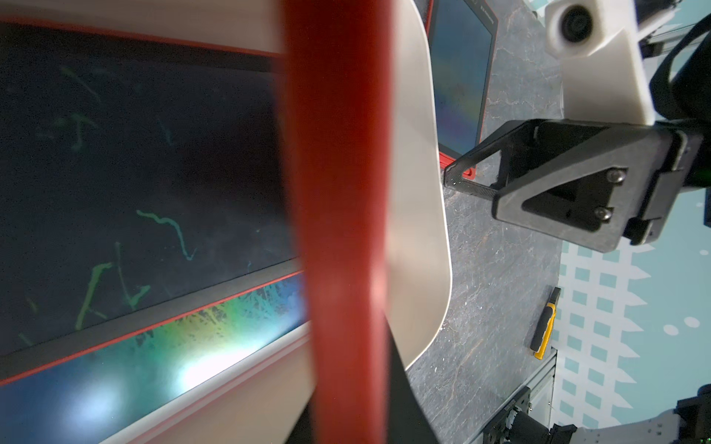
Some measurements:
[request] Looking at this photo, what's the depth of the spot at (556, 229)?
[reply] about 15.6 cm
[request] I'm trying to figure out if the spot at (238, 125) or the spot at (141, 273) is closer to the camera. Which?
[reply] the spot at (141, 273)
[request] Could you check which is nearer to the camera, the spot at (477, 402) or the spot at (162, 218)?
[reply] the spot at (162, 218)
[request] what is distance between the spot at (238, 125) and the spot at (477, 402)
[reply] about 51.3 cm
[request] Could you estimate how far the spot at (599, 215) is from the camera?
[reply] about 14.5 cm
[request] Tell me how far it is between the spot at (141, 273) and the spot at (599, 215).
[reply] about 26.5 cm
